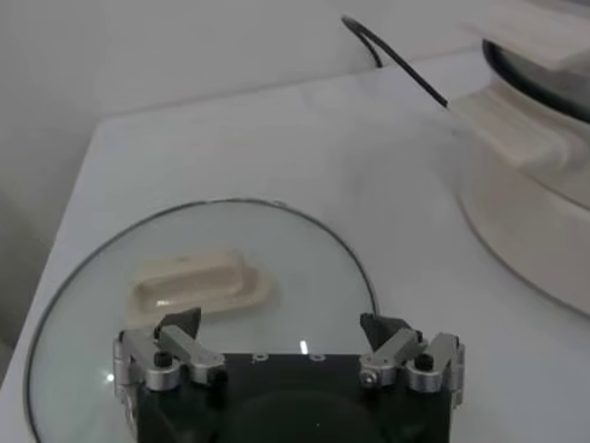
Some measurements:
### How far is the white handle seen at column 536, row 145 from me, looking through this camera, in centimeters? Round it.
It's roughly 23 cm from the lens.

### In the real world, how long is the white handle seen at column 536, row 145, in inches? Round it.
3 in end to end.

